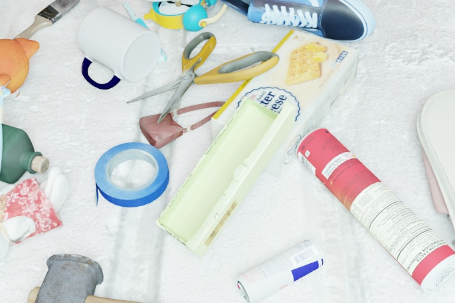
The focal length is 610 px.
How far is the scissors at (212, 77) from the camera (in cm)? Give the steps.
Edge pixels: (156, 118), (278, 59)
Actual span parallel to the image plane ≈ 18.9 cm
Span in pixels = sqrt((278 - 156)^2 + (118 - 59)^2) = 136 px
Depth = focal length * actual span / span in pixels = 610 * 18.9 / 136 = 84.8 cm
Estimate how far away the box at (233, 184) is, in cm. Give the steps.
Edge pixels: (288, 101), (185, 245)
Actual span parallel to the image plane ≈ 19.7 cm
Span in pixels = sqrt((288 - 185)^2 + (245 - 101)^2) = 177 px
Depth = focal length * actual span / span in pixels = 610 * 19.7 / 177 = 67.9 cm
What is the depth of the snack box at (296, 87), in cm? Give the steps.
Edge pixels: (358, 56), (266, 169)
Actual span parallel to the image plane ≈ 19.1 cm
Span in pixels = sqrt((358 - 266)^2 + (169 - 56)^2) = 146 px
Depth = focal length * actual span / span in pixels = 610 * 19.1 / 146 = 79.8 cm
